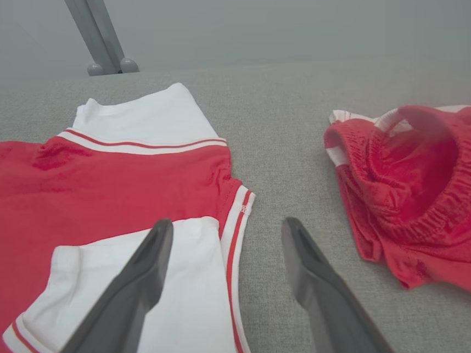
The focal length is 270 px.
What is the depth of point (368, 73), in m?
0.314
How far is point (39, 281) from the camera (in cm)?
18.8
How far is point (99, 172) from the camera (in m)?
0.237
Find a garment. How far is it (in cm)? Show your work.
Position in the image: (461, 211)
Edges: (449, 107), (449, 282)
Apparent span = 282 - 107 = 175 px
True span ≈ 10.6 cm
Depth = focal length * true span / apparent span = 270 * 10.6 / 175 = 16.4 cm
